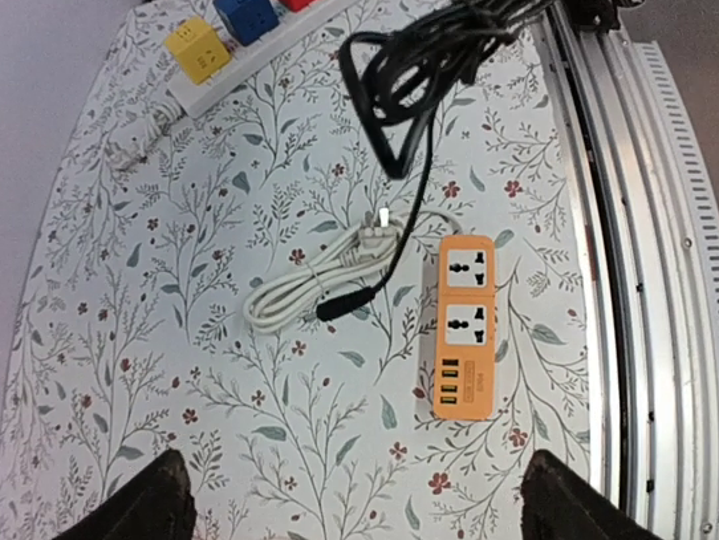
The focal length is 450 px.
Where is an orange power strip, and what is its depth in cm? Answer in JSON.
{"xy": [463, 385], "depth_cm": 34.5}
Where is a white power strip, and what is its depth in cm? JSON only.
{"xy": [195, 100], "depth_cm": 54.0}
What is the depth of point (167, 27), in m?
0.676
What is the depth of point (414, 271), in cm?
42.3
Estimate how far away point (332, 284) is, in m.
0.419
